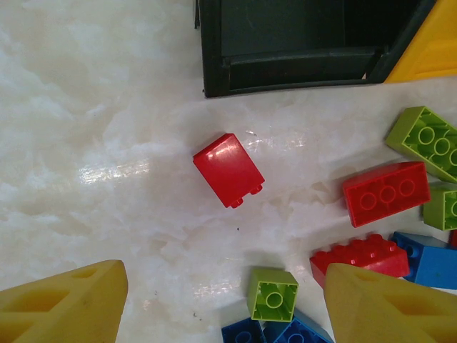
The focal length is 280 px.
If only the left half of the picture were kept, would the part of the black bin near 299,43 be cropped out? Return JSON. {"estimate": "yes"}
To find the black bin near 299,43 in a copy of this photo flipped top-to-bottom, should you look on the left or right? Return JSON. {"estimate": "right"}
